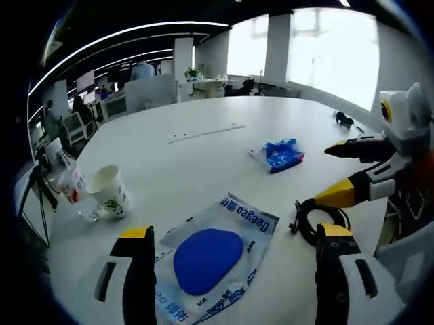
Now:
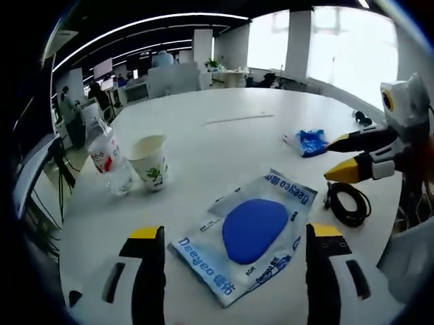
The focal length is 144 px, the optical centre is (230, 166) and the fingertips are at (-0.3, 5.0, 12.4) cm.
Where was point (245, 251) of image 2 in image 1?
[196, 283]
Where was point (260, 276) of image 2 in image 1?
[211, 308]
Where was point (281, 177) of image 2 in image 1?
[238, 202]
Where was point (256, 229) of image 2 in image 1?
[207, 261]
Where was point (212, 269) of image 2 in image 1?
[165, 298]
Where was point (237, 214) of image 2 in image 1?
[188, 245]
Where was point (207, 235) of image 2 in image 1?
[160, 266]
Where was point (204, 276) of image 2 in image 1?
[157, 304]
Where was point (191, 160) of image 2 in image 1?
[152, 185]
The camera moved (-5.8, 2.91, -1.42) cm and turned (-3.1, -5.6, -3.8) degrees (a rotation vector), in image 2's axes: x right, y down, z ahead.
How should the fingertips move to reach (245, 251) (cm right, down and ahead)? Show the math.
In image 1: (196, 283)
Lens distortion: too large to triangulate
Depth ≈ 15.7 cm
Right of the camera ≈ 1.8 cm
Down from the camera ≈ 10.6 cm
From the fingertips = (right, down, depth) − fingertips = (1.8, 10.6, 15.7) − (-0.3, 5.0, 12.4) = (2.1, 5.6, 3.3) cm
Between the fingers? no
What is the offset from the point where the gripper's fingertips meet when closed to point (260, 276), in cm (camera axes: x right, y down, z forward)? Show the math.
In image 1: (211, 308)
Lens distortion: too large to triangulate
Depth ≈ 13.2 cm
Right of the camera ≈ 3.6 cm
Down from the camera ≈ 13.1 cm
From the fingertips = (right, down, depth) − fingertips = (3.6, 13.1, 13.2) − (-0.3, 5.0, 12.4) = (3.9, 8.1, 0.8) cm
Between the fingers? no
